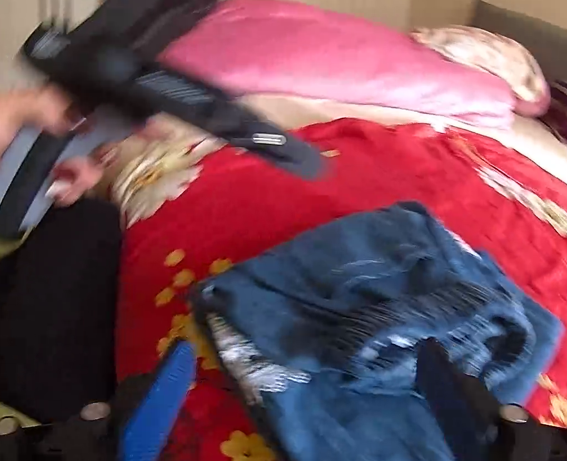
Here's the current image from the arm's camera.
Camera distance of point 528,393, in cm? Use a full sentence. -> Point 528,393 sits 16.2 centimetres from the camera.
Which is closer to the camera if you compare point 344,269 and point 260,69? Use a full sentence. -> Comparing point 344,269 and point 260,69, the smaller distance from the camera belongs to point 344,269.
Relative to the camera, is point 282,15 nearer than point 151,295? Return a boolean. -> false
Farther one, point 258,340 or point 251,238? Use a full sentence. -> Checking point 258,340 against point 251,238, the farther from the camera turns out to be point 251,238.
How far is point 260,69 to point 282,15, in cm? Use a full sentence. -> From point 260,69 to point 282,15 it is 22.3 centimetres.
